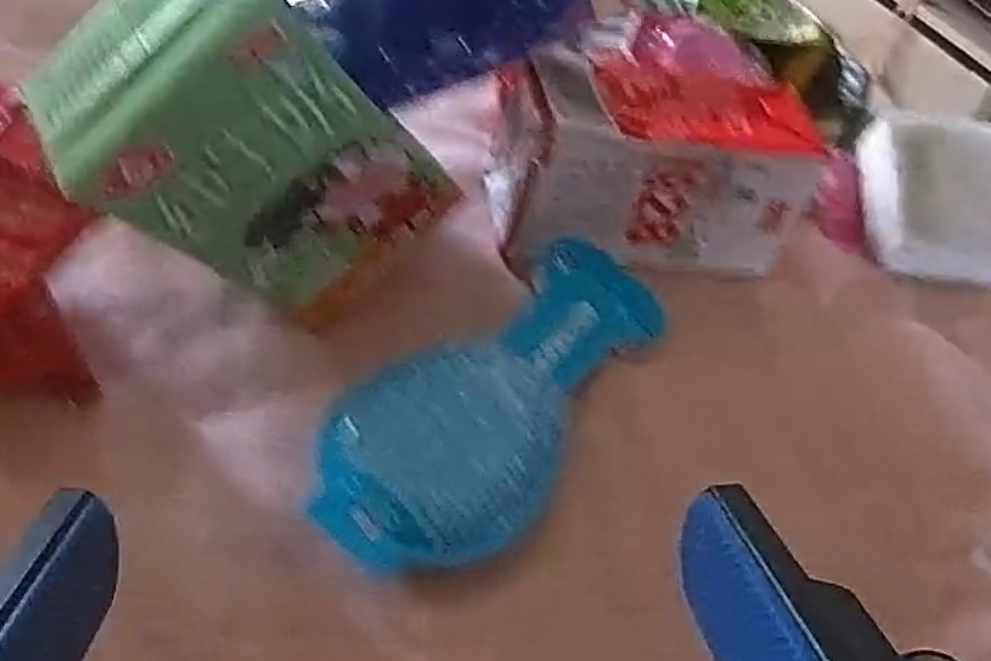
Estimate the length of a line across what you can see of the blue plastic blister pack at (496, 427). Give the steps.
Real span: about 3.9 cm
Edges: (440, 348), (547, 498)
Apparent span = sqrt((547 - 440)^2 + (498 - 348)^2) = 184 px
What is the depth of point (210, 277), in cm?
20.7
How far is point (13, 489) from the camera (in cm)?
15.8
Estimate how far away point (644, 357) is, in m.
0.213
